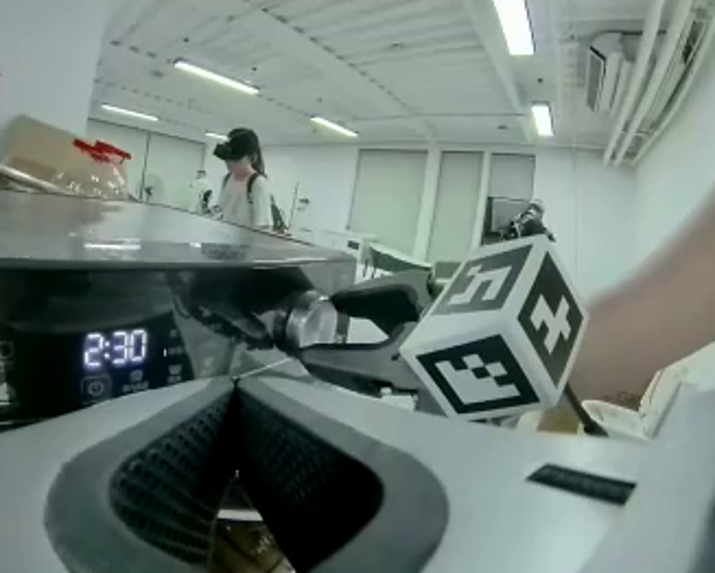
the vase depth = not in view
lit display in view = yes
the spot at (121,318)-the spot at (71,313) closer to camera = the spot at (71,313)
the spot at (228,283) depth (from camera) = 0.231 m
